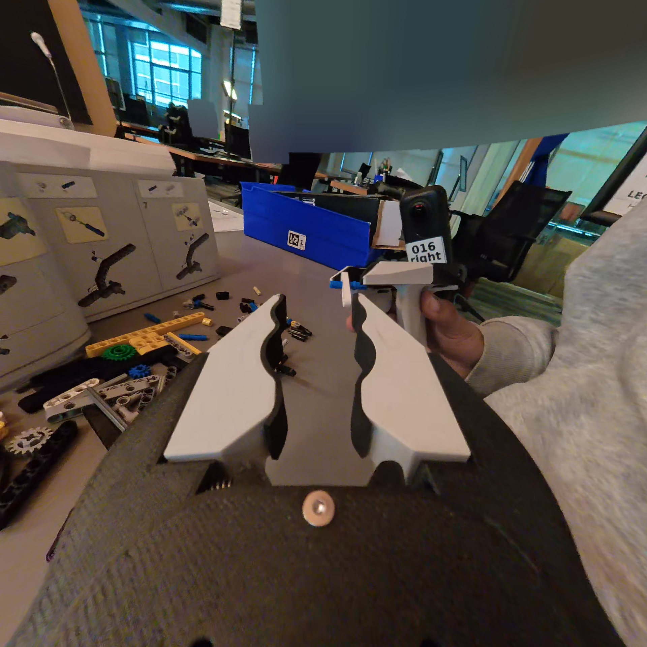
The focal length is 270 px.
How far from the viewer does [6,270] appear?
0.173 meters

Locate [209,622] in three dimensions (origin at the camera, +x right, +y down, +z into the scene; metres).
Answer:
(-0.016, 0.042, 0.038)

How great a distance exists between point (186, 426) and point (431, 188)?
285mm

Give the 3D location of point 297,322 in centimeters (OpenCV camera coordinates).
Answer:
(-3.0, -0.1, 32.1)

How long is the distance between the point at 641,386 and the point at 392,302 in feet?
0.538

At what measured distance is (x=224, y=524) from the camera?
4.8 centimetres

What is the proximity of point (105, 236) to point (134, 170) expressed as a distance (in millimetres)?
74

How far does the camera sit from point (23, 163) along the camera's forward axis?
0.645 ft

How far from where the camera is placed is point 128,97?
459.7 centimetres

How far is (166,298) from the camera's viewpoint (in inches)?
12.49

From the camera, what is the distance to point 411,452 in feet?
0.209

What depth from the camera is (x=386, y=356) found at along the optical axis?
0.303 feet

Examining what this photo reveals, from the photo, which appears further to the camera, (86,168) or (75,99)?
(75,99)

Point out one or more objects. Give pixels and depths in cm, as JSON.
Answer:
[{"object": "blue bin", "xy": [304, 231], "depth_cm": 52.7}, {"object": "green gear", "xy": [119, 351], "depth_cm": 22.3}, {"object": "grey table", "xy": [297, 278], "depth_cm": 45.9}, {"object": "yellow beam", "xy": [147, 332], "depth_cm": 24.6}]

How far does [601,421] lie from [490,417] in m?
0.158

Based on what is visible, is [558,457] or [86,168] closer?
[558,457]

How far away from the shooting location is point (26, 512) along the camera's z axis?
0.430 ft

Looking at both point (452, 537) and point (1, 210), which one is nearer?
point (452, 537)
